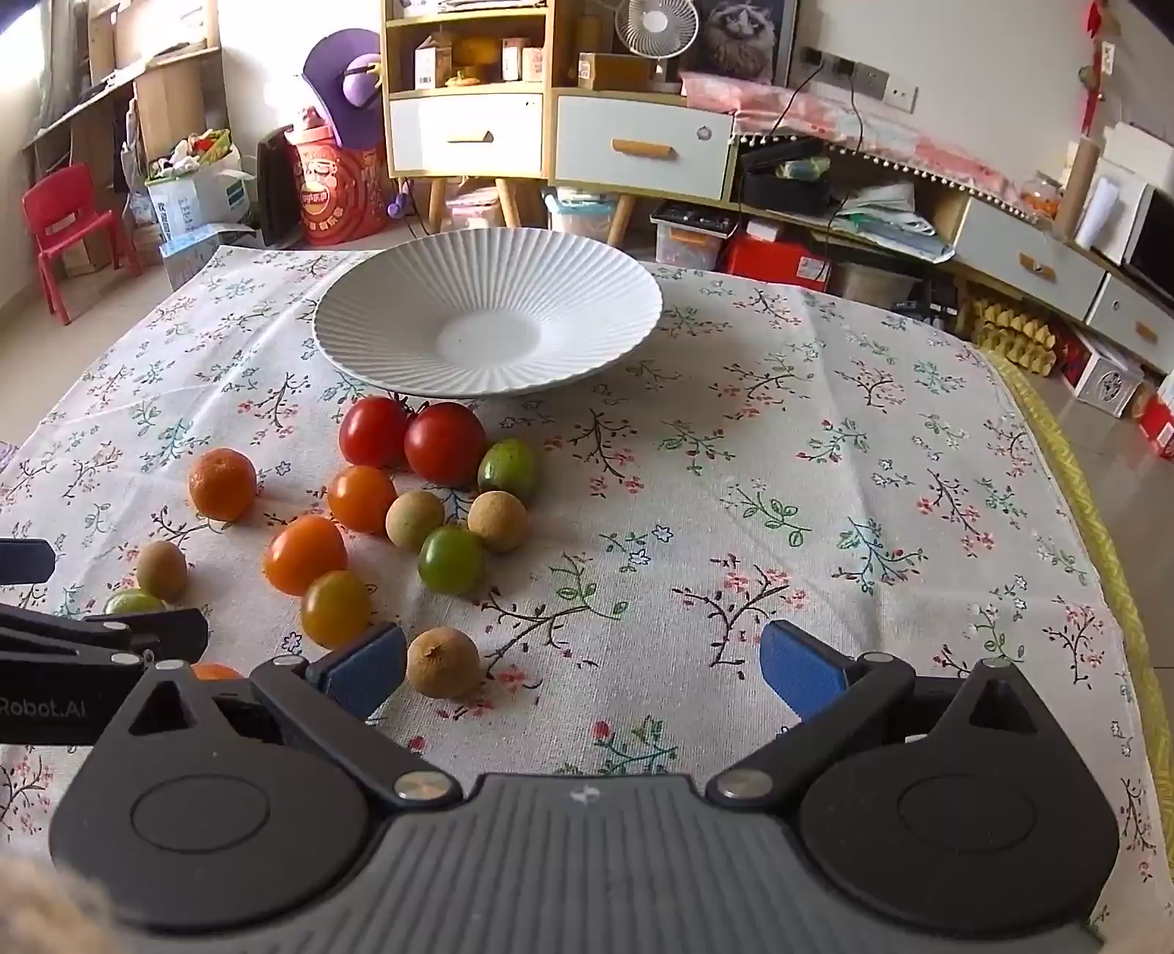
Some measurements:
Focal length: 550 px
Operator: Depth of the brown fruit at (442, 657) from the viewer?
Robot: Its depth is about 6.8 inches.
Operator: Find the true width of the green fruit at (450, 555).
Robot: Close to 1.0 inches.
Operator: Work out how far the red tomato at (446, 442) is from the brown fruit at (442, 657).
Robot: That's roughly 4.0 inches.
Operator: Of the red tomato at (446, 442) and the white ribbed plate at (475, 312), which sits deeper in the scene?
Robot: The white ribbed plate is more distant.
Operator: At what distance from the camera does the green fruit at (450, 555) appear?
Robot: It's about 8.0 inches away.
